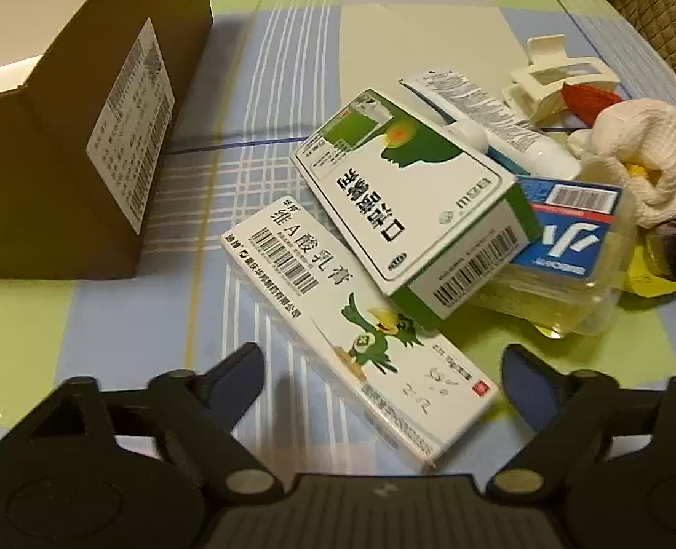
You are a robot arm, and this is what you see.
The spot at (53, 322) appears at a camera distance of 19 centimetres.
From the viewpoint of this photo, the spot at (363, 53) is 29 centimetres away.
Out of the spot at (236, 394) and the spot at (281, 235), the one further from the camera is the spot at (281, 235).
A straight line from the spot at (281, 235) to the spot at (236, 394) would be 8 centimetres long.
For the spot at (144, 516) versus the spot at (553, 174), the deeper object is the spot at (553, 174).
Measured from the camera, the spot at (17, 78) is 30 centimetres away.
